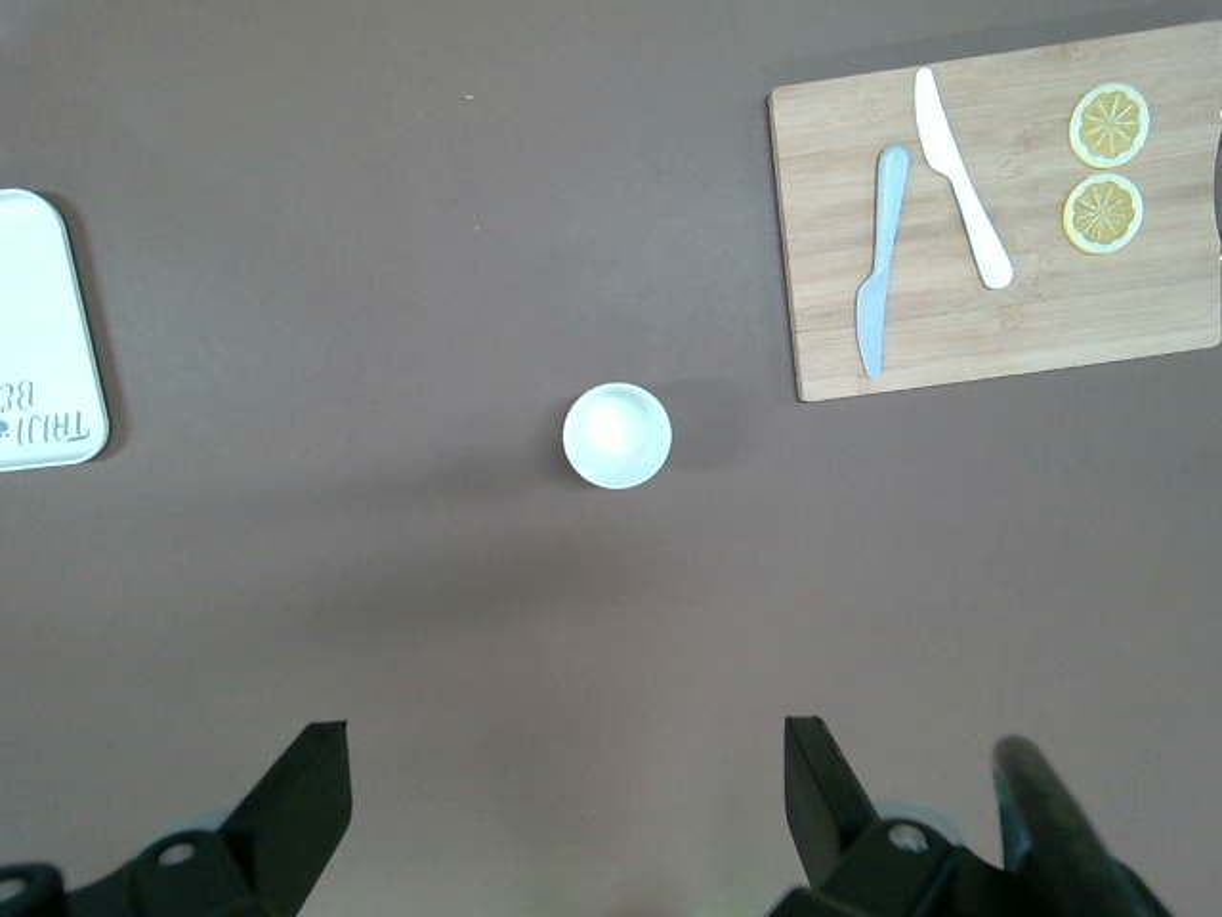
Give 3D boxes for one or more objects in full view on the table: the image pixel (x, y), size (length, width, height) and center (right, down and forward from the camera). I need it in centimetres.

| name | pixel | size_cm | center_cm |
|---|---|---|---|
| small white bowl | [617, 434] | [7.8, 7.3, 6.3] | [0.6, -2.2, 57.6] |

